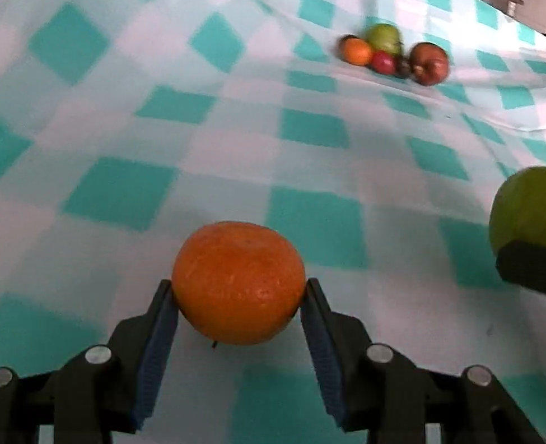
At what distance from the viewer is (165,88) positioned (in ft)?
0.926

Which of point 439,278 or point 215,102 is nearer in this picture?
point 439,278

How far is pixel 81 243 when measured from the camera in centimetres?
15.2

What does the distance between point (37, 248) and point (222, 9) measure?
0.302 m

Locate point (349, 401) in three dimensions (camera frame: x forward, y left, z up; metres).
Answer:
(0.069, -0.018, -0.040)

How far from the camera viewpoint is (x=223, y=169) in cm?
21.3

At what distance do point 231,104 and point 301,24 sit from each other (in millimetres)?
274

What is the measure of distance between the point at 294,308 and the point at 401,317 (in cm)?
7.3

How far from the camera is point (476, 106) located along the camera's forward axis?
43.4cm

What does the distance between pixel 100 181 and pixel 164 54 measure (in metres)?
0.163

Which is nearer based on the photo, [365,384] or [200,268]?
[365,384]

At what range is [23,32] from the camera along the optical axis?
176 millimetres

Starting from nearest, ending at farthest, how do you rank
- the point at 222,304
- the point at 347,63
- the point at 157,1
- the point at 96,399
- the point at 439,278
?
the point at 96,399 → the point at 222,304 → the point at 439,278 → the point at 157,1 → the point at 347,63

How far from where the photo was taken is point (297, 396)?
0.399ft

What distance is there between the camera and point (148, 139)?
0.224 m

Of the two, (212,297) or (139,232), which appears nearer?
(212,297)

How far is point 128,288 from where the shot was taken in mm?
141

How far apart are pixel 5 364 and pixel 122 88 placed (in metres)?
0.232

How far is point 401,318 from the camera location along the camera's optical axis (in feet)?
0.509

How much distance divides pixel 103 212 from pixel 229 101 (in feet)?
0.527

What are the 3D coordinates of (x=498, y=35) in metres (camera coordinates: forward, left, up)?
(0.484, -0.440, 0.342)

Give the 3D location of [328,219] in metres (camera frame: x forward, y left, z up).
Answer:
(0.196, -0.032, 0.001)

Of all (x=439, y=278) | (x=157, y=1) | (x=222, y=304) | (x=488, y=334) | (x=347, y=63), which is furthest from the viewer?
(x=347, y=63)
